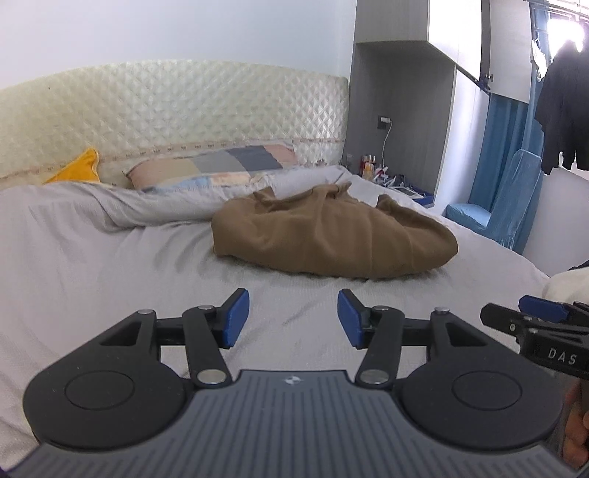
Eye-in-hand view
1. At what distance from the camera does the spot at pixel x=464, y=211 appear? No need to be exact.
1.55m
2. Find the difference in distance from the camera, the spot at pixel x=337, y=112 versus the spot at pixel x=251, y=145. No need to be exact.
0.22m
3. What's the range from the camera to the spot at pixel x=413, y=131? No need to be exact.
1.49m
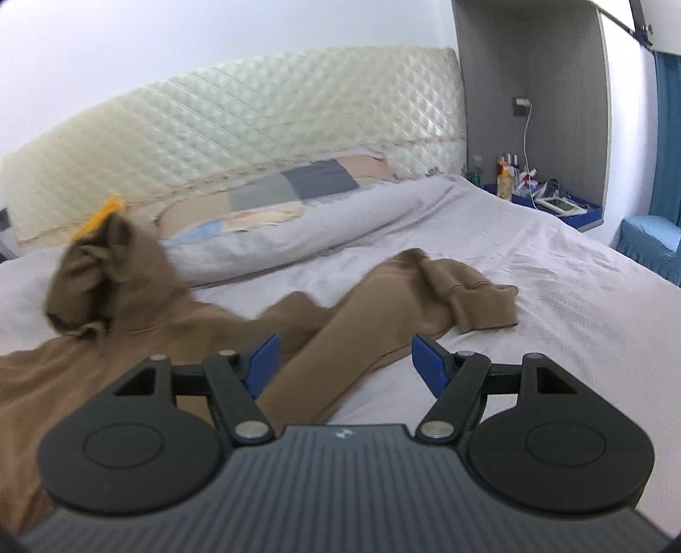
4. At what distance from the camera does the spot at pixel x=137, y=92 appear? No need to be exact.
0.67m
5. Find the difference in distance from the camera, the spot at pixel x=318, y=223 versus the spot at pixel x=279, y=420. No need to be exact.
0.36m
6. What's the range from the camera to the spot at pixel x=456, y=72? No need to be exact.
0.93m
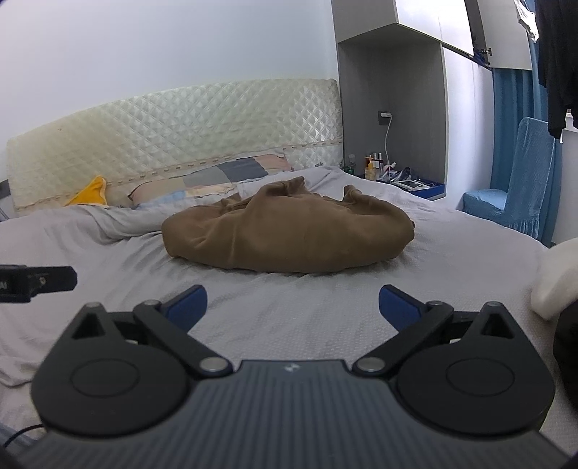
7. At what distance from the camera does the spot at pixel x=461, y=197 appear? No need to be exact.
1.41m
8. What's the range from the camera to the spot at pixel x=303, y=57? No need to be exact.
1.28m
